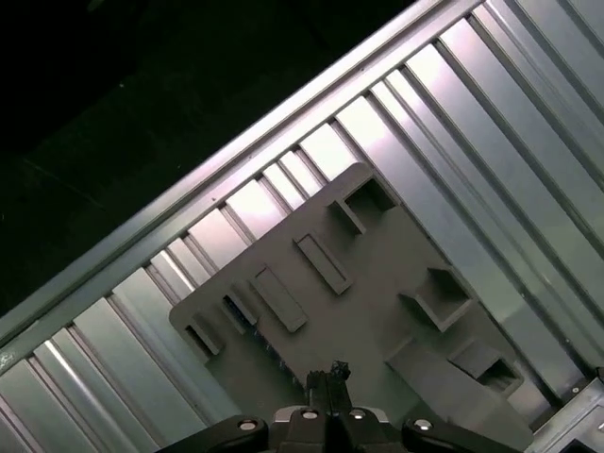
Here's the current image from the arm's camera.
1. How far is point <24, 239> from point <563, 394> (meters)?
1.260
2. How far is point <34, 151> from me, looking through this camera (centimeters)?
106.3
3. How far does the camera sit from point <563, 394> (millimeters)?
319
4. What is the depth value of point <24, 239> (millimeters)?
1052
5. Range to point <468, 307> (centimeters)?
27.5
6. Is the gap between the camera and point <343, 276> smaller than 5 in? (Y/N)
N
